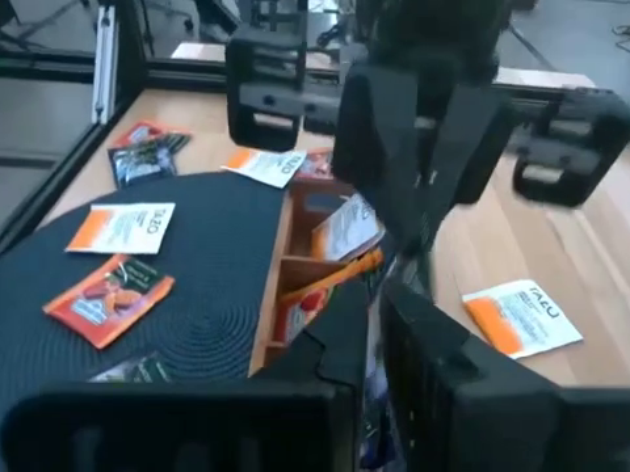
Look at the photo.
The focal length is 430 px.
Which lies at the greater depth: the point at (603, 60) or the point at (38, 299)? Answer in JSON. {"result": "point at (603, 60)"}
Can you tell how far the point at (626, 260) is from the camera (inches)? Answer in JSON. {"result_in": 16.3}
i need the depth for the point at (383, 70)
(in inches) Answer in JSON. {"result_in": 6.9}
For the point at (154, 374) and the point at (188, 101), which is farther from the camera? Answer in JSON. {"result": "point at (188, 101)"}
Camera-to-point at (64, 311) range (inches)? Answer in JSON. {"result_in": 13.2}
